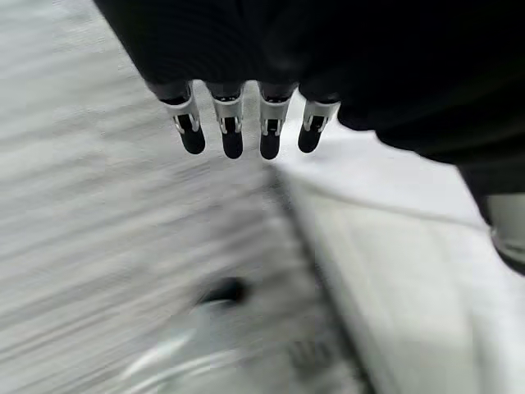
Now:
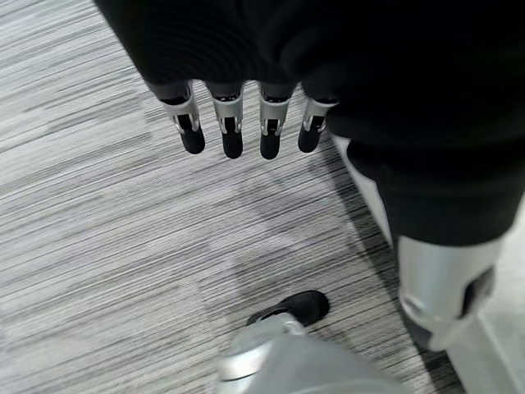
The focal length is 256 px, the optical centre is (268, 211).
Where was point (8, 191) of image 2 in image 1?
out of view
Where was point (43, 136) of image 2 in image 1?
out of view
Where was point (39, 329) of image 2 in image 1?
out of view
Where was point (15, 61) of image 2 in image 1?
out of view
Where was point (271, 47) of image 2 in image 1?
on the gripper
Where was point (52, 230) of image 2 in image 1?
out of view
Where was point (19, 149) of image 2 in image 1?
out of view
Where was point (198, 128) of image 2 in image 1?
on the gripper
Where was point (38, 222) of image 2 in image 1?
out of view
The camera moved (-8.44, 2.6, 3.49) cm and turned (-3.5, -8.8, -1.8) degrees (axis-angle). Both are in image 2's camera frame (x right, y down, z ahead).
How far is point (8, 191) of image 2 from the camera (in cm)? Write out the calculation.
In image 1: out of view, so can't triangulate
Estimated depth: about 63.2 cm
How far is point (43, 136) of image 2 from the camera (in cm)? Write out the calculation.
In image 1: out of view, so can't triangulate
Estimated depth: about 66.6 cm
